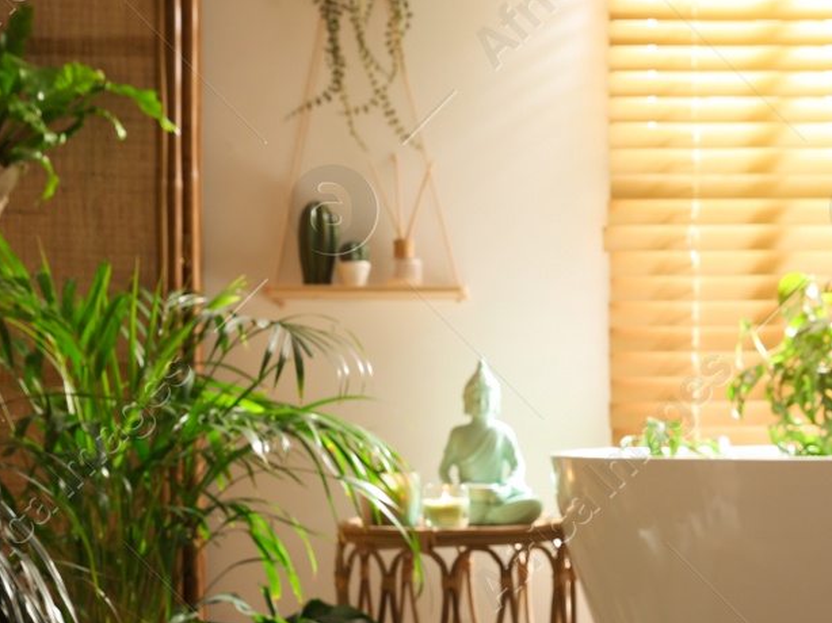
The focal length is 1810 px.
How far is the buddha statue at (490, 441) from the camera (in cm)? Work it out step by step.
Edges: (479, 361), (535, 521)
Actual size ≈ 32.7 cm
Size in pixels = √((535 - 479)² + (521 - 361)²) = 170 px
Depth = focal length · actual size / size in pixels = 1810 · 32.7 / 170 = 348.2 cm
